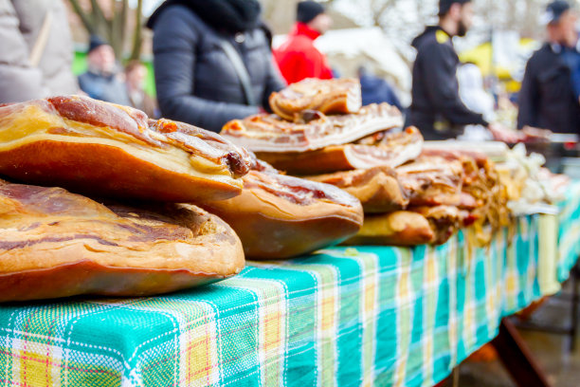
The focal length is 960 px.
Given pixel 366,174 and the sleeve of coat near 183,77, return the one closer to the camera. Pixel 366,174
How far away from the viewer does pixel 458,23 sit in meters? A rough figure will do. 5.3m
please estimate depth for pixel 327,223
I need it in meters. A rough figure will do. 2.8m
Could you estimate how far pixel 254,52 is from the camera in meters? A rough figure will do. 4.1m
